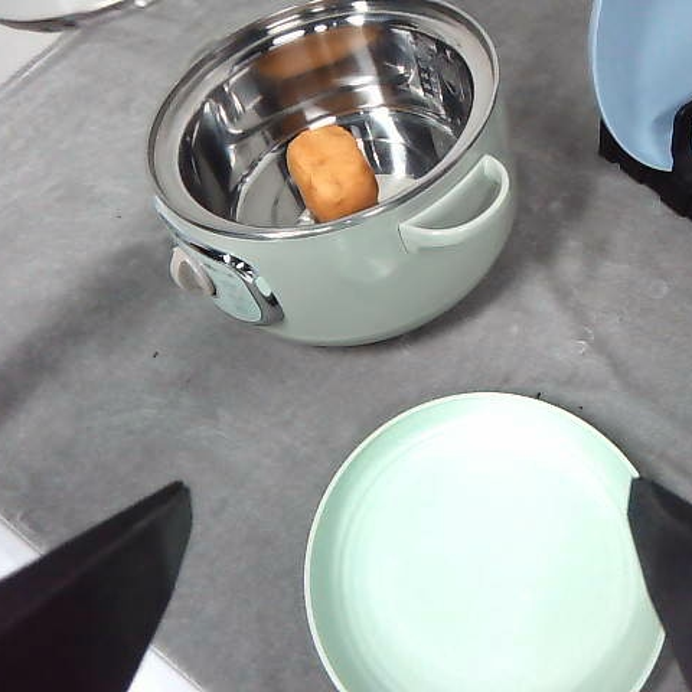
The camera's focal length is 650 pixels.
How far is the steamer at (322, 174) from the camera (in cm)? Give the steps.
Actual size ~ 21.9 cm
Edge pixels: (155, 197), (506, 149)
Size in the image = sqrt((506 - 155)**2 + (197 - 149)**2) = 354 px
Depth = focal length * actual size / size in the image = 650 * 21.9 / 354 = 40.2 cm
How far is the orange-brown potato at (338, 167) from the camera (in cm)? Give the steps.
Actual size ~ 5.2 cm
Edge pixels: (297, 188), (363, 156)
Size in the image = sqrt((363 - 297)**2 + (188 - 156)**2) = 73 px
Depth = focal length * actual size / size in the image = 650 * 5.2 / 73 = 46.3 cm
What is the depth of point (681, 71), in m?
0.47
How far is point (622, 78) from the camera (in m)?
0.45
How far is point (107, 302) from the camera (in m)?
0.56
